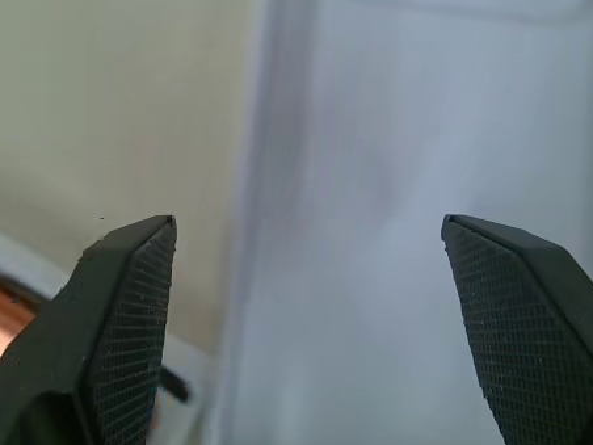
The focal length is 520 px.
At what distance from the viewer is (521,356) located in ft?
0.251

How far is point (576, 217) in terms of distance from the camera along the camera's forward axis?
0.144 meters

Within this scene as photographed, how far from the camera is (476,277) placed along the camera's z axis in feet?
0.302

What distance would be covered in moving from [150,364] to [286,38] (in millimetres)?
100

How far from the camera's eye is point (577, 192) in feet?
0.476

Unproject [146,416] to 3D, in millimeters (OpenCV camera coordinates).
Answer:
(-23, 29, 77)

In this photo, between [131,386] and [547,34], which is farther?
[547,34]

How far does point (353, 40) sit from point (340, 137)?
2.9 centimetres

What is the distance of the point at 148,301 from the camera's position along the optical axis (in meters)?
0.081

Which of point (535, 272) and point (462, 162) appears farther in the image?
point (462, 162)

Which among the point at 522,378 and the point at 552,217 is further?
the point at 552,217

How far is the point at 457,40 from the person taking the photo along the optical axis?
14.8 cm

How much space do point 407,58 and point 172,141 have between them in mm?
70

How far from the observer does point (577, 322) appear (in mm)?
66

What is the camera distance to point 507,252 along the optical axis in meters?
0.080

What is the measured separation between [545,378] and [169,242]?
0.209 ft

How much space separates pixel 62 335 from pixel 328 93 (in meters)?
0.103

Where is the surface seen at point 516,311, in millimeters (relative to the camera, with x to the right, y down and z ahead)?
(32, 13, 77)

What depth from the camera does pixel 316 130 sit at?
0.468ft

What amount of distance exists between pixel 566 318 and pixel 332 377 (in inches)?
2.91

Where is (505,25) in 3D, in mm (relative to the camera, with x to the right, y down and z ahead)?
(60, -56, 148)
